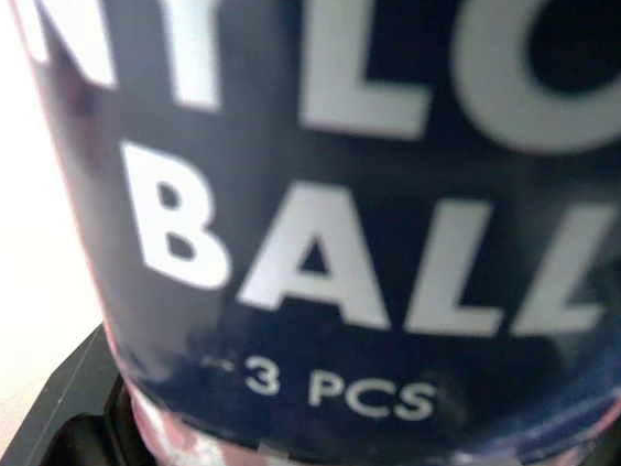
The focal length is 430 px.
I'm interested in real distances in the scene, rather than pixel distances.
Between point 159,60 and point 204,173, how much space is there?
0.034ft

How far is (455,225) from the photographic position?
3.9cm

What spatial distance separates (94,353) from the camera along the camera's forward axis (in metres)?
0.065

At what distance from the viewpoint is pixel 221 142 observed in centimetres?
3.8

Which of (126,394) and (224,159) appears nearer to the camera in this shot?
(224,159)

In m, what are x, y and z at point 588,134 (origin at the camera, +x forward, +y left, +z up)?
(0.035, -0.022, 0.008)

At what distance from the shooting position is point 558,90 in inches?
1.33

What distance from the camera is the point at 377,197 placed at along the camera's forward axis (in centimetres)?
3.8

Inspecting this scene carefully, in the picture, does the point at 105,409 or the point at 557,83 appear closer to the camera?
the point at 557,83

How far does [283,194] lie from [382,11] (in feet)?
0.054

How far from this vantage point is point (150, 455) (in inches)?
2.57

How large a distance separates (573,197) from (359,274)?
0.065 feet

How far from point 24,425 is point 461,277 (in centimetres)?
5.9

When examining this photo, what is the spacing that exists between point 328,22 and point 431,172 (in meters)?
0.014

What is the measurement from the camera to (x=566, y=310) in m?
0.044

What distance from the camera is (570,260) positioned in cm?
4.1

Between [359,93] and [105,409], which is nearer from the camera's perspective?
[359,93]

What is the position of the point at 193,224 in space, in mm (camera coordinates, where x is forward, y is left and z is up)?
(43, 12, 1)

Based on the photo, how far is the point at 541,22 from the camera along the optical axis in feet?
0.104

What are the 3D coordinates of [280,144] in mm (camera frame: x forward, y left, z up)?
(37, 3, 8)
